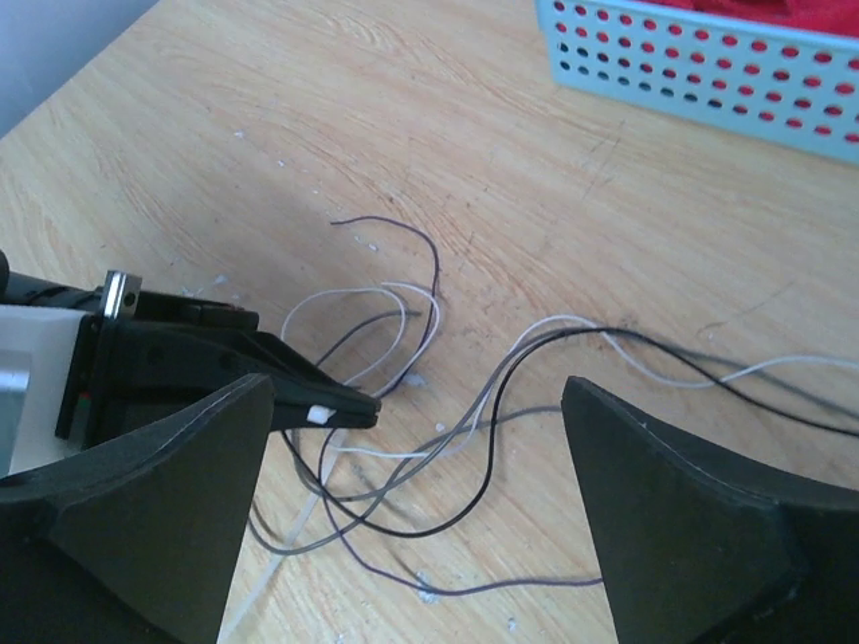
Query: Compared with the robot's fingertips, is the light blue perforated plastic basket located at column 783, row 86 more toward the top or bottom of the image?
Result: top
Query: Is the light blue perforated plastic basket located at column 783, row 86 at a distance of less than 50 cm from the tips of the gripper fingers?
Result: yes
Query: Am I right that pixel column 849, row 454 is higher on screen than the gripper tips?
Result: no
